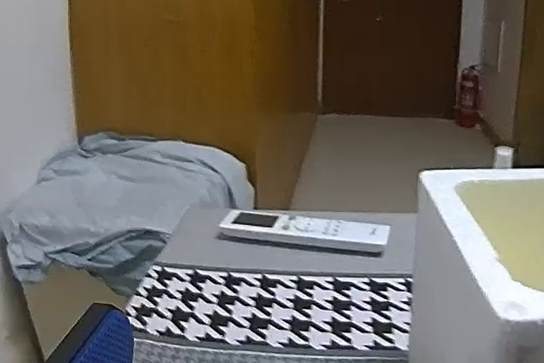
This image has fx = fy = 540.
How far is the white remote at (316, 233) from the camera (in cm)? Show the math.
Actual size ≈ 19.1 cm
Opposite edges: (221, 221), (387, 242)
Apparent size = √((387 - 221)² + (242 - 221)²) = 167 px
Depth = focal length · actual size / apparent size = 540 · 19.1 / 167 = 61.8 cm
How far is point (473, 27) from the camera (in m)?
3.912
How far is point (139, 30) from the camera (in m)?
1.456
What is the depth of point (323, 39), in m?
3.955
